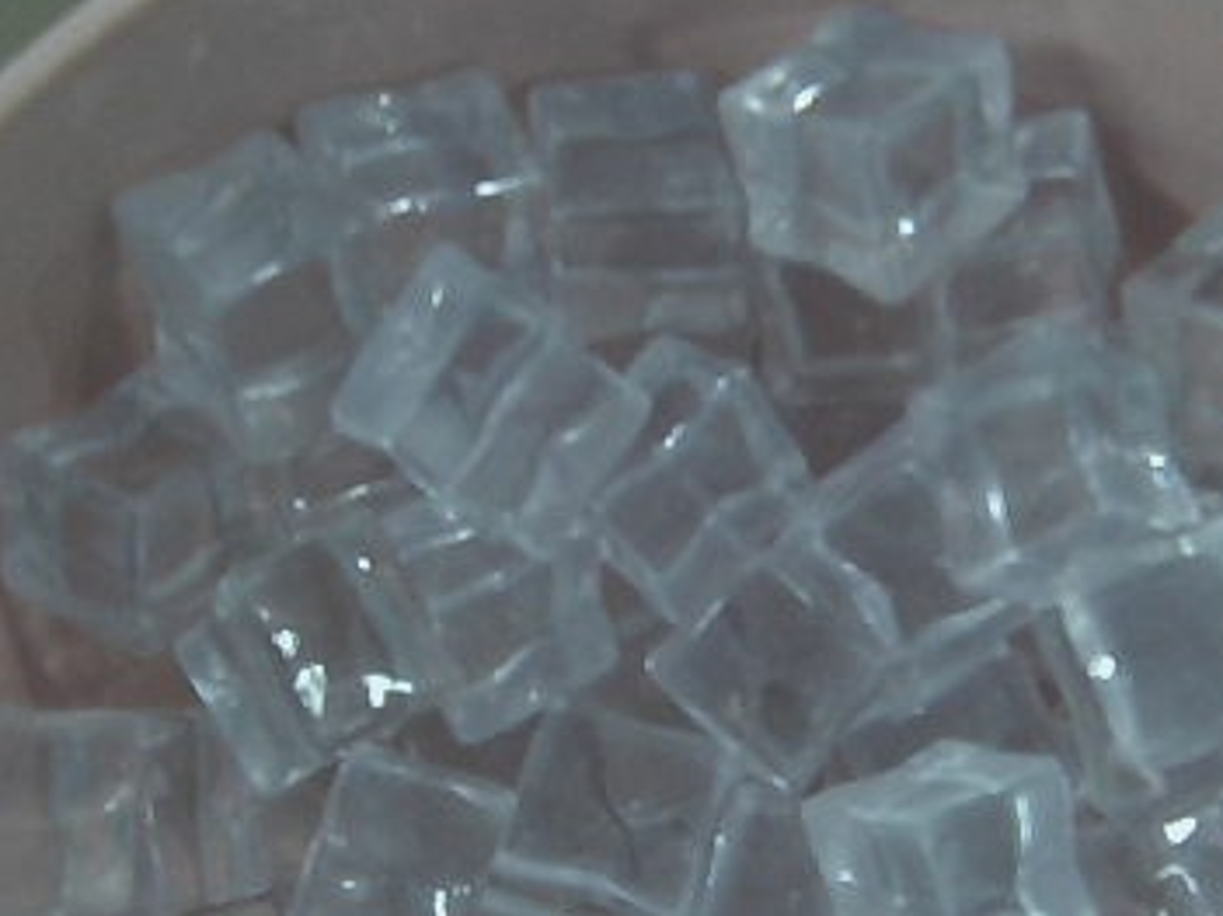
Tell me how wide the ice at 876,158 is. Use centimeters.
2.8cm
